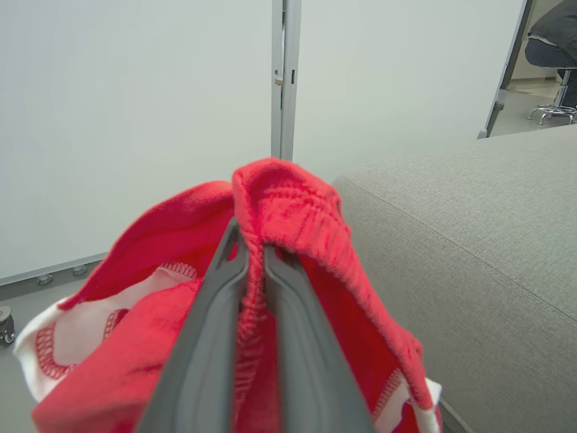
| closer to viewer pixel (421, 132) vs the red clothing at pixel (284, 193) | red clothing at pixel (284, 193) |
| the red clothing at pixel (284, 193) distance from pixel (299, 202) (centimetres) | 0.5 |
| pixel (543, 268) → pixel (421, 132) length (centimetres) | 89.5 |
